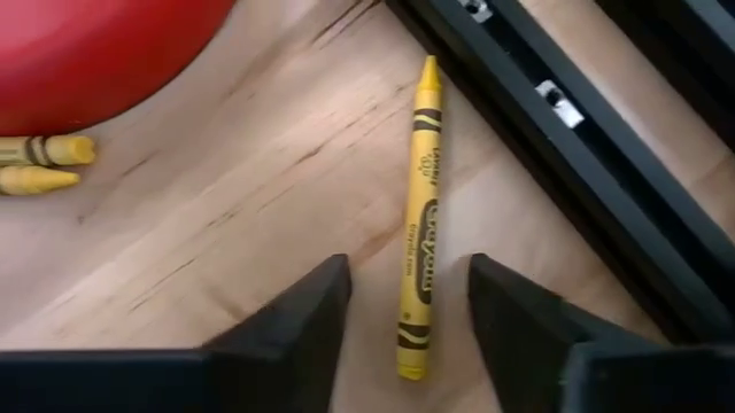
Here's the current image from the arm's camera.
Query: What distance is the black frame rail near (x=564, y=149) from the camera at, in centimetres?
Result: It's about 9.6 cm away.
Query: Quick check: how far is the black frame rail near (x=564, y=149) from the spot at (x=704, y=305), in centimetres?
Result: Best guess: 5.1 cm.
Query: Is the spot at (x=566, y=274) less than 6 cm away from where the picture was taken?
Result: No.
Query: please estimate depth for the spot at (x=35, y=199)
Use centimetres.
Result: It's roughly 10.8 cm from the lens.
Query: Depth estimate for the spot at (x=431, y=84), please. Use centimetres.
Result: I'd estimate 10.8 cm.
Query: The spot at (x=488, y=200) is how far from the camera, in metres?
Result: 0.110 m, roughly.
